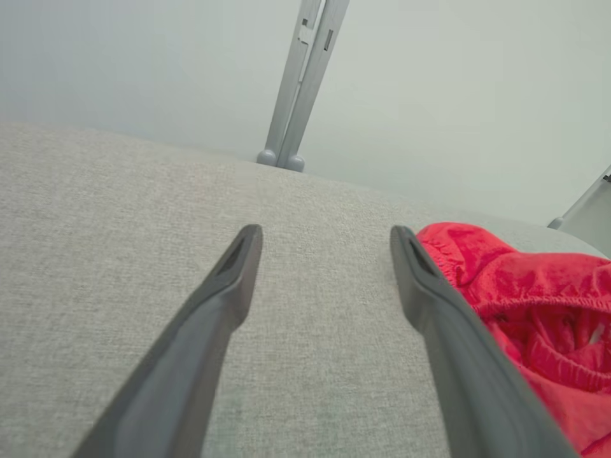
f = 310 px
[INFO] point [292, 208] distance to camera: 12.0 in.
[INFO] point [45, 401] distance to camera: 5.4 in.
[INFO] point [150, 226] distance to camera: 9.1 in.
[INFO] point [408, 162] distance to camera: 29.6 in.
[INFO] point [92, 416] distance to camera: 5.5 in.
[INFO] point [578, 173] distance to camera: 34.6 in.
